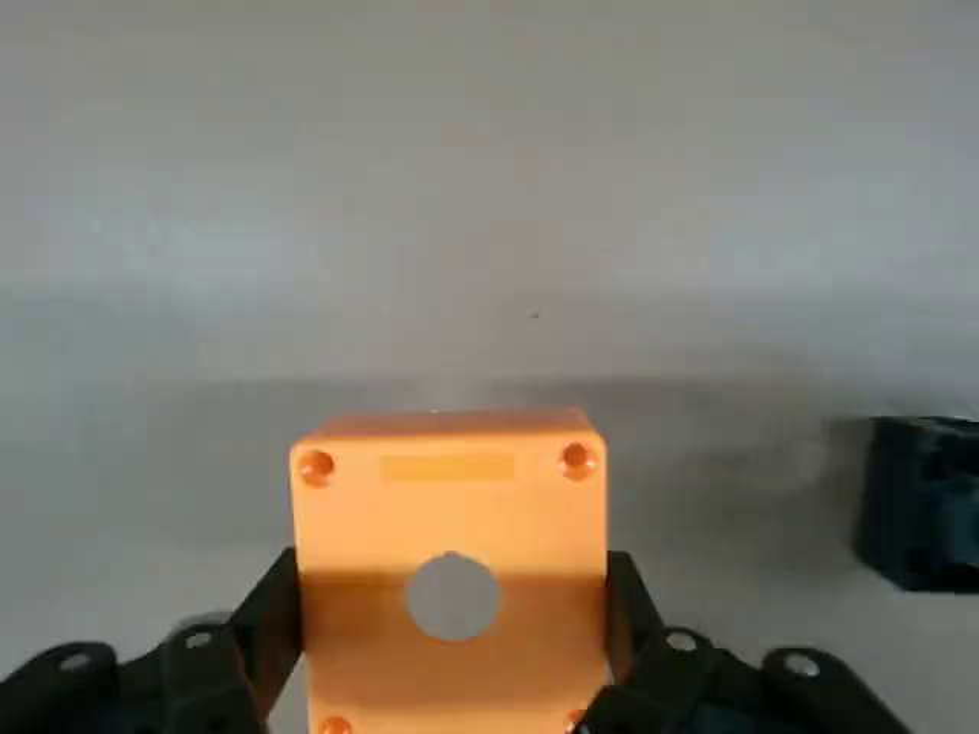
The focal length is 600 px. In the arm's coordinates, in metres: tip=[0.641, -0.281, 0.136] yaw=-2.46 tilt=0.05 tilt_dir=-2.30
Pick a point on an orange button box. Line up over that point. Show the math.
Orange button box: at (450, 505)
Going straight down, the gripper lands at: (466, 447)
Offset right in the image ~ 0.000 m
Offset up in the image ~ 0.025 m (measured parallel to the ground, though from here the point appears below the landing spot)
Image right, in the arm's axes = (cos(yaw), sin(yaw)) = (cos(-2.46), sin(-2.46)) = (-0.777, -0.630)
Image up, in the arm's axes = (-sin(yaw), cos(yaw)) = (0.630, -0.777)
Move = offset right * image right + offset up * image up = 0.000 * (-0.777, -0.630) + 0.025 * (0.630, -0.777) = (0.016, -0.019) m
Target = tip + move = (0.641, -0.281) + (0.016, -0.019) = (0.657, -0.300) m
Length of the move = sqrt(0.016**2 + (-0.019)**2) = 0.025 m
Already lined up (within 0.02 m)? 0.025 >= 0.02, so no
